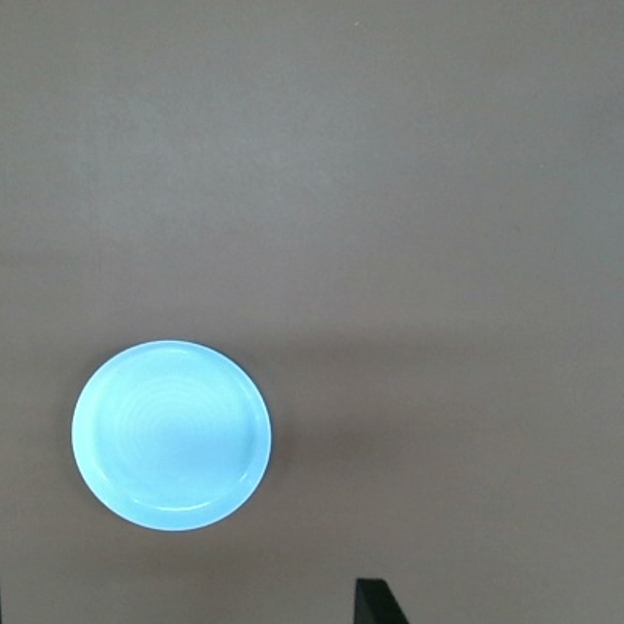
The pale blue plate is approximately 18.5 cm in width.
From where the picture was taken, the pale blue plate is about 57.3 cm away.
